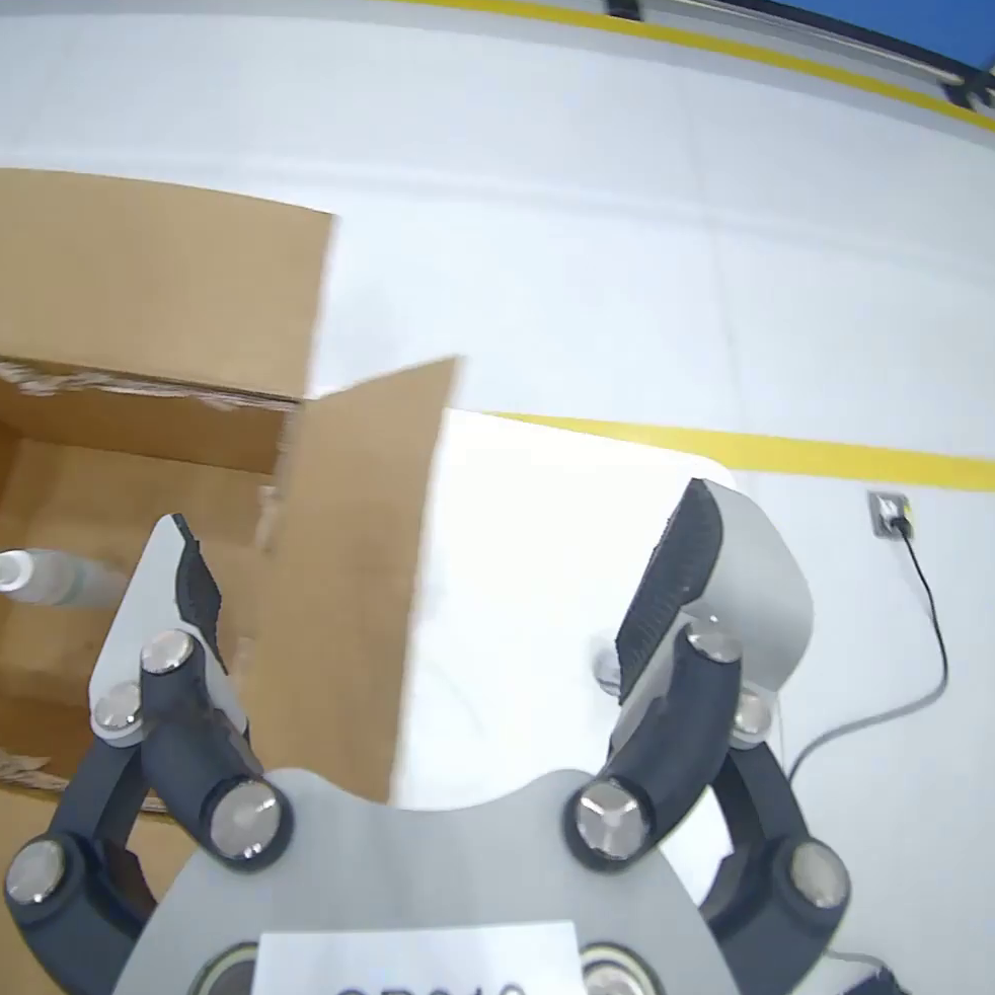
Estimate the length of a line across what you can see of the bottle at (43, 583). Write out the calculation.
True span: about 3.8 cm
Opposite edges: (42, 606), (46, 549)
Apparent span = sqrt((46 - 42)^2 + (606 - 549)^2) = 57 px
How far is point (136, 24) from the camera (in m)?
1.465
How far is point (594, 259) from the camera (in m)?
1.269
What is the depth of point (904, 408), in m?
1.233
